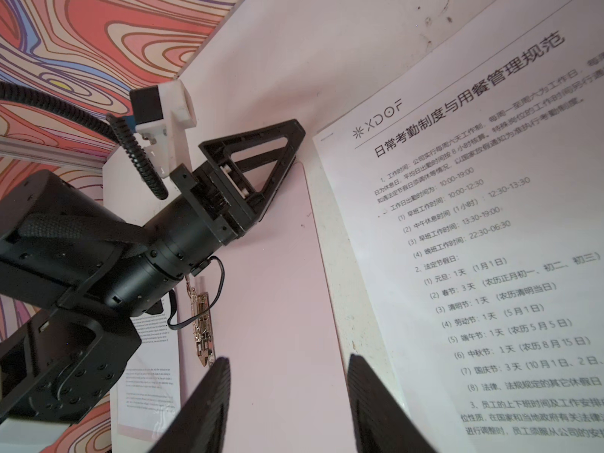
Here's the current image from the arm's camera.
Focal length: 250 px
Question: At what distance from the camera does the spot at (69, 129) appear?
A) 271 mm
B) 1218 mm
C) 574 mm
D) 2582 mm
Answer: C) 574 mm

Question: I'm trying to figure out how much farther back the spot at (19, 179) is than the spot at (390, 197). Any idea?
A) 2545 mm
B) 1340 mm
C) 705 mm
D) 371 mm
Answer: D) 371 mm

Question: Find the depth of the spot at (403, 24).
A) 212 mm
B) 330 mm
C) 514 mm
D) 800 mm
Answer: A) 212 mm

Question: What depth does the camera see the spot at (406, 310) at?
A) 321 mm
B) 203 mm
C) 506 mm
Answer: B) 203 mm

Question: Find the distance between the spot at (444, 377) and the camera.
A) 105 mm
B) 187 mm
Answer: B) 187 mm

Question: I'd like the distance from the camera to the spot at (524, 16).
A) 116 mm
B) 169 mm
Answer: B) 169 mm

